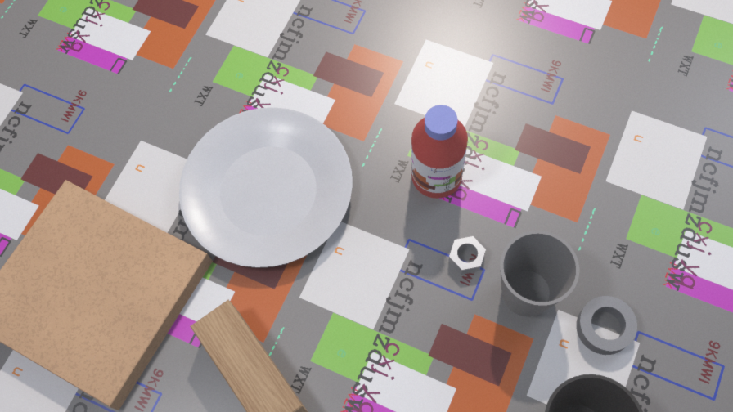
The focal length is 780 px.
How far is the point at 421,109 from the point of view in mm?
852

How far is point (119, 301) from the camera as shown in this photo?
761 mm

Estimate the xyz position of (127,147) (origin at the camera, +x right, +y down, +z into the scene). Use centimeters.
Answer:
(-26.3, -6.4, 85.4)

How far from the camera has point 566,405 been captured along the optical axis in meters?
0.72

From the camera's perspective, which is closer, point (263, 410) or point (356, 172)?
point (263, 410)

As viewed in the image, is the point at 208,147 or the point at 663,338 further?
the point at 208,147

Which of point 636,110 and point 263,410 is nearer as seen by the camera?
point 263,410

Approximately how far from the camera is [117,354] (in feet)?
2.43

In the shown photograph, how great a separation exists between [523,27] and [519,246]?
295mm

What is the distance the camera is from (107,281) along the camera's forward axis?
769 millimetres

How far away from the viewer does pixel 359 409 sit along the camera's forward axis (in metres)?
0.73

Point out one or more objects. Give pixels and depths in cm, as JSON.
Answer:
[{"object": "plate", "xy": [265, 187], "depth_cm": 82.3}, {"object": "bottle", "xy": [438, 152], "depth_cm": 72.5}, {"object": "box", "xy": [95, 293], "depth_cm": 76.6}]

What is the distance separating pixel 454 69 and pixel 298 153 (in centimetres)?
20.0

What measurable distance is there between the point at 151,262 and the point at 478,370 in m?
0.34

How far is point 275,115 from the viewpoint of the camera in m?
0.84

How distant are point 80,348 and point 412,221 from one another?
0.35 m

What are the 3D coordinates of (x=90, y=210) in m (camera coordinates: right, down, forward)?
(-0.284, 0.005, 0.799)

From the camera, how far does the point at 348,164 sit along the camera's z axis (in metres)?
0.81
